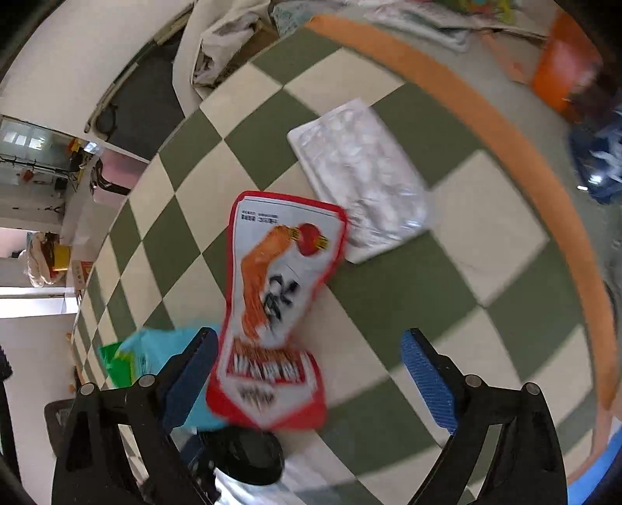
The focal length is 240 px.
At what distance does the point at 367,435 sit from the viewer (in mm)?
139

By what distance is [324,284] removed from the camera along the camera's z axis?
156mm

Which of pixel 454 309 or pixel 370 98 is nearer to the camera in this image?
pixel 454 309

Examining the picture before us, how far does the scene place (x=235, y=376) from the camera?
0.151 metres

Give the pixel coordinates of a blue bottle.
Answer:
(599, 163)

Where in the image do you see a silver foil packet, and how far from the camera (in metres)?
(362,183), 0.147 metres

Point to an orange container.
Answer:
(564,66)

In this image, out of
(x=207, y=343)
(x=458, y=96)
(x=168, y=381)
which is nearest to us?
(x=168, y=381)

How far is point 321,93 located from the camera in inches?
6.41

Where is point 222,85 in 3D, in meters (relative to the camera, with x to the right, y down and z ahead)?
(-0.099, -0.204, 0.204)

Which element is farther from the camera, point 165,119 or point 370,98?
point 165,119

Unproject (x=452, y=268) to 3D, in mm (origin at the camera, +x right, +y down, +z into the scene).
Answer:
(89, 2, 129)

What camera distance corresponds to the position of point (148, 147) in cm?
72.5

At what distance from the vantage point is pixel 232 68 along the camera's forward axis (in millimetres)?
454

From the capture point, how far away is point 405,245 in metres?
0.140

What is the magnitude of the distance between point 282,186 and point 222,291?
0.094 meters

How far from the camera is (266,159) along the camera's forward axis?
17.6 cm

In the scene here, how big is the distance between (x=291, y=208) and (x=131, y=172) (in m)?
1.219

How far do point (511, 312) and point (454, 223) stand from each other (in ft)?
0.237

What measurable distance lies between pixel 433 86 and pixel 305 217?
0.153 m
